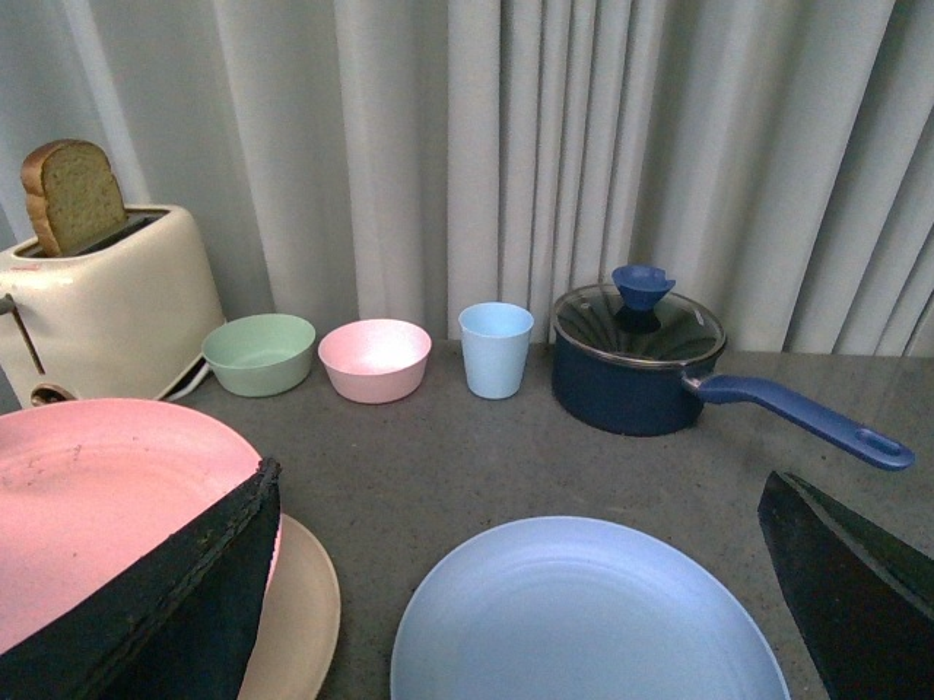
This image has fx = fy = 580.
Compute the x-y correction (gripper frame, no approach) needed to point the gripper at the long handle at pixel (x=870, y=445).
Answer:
The sideways and vertical offset from the gripper's axis to the long handle at pixel (x=870, y=445) is 0.272 metres to the right and 0.185 metres down.
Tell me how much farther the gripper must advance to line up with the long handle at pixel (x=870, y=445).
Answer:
Approximately 0.242 metres.
